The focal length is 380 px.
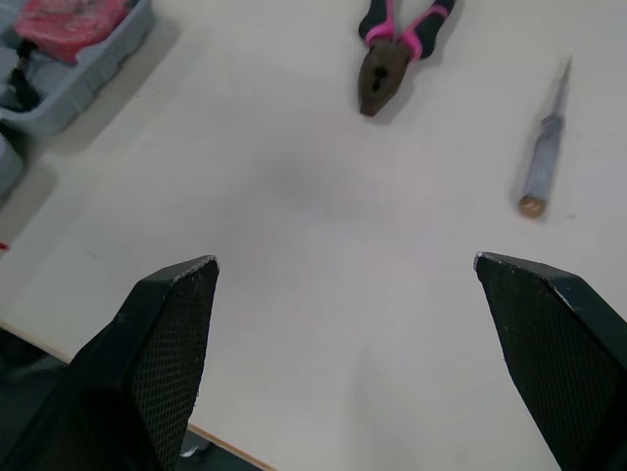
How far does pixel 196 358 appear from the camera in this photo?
0.083 metres

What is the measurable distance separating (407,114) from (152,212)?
160mm

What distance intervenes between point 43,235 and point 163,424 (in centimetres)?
17.7

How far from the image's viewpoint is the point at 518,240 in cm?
20.4

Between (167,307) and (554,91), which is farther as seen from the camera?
(554,91)

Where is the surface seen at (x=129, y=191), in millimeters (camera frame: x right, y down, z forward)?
(-101, -24, 207)

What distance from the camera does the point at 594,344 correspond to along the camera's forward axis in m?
0.061

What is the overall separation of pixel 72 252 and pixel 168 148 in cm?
7.5

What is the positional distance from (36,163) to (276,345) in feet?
0.553

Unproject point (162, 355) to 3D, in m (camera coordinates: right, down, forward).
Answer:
(-0.027, 0.021, 0.066)

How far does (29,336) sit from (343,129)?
19.5cm

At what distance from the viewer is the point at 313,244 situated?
0.657ft

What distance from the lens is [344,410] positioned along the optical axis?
6.72 inches

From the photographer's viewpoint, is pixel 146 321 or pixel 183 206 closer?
pixel 146 321

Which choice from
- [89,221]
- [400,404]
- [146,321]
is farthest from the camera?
[89,221]

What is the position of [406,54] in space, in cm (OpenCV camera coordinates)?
(5.6, -11.3, 23.6)

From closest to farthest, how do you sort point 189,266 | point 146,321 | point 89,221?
1. point 146,321
2. point 189,266
3. point 89,221

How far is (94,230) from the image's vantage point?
198mm

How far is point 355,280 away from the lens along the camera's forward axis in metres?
0.193

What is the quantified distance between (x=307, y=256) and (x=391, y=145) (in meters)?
0.086

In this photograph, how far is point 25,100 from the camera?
0.701 feet

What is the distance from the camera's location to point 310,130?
9.03 inches
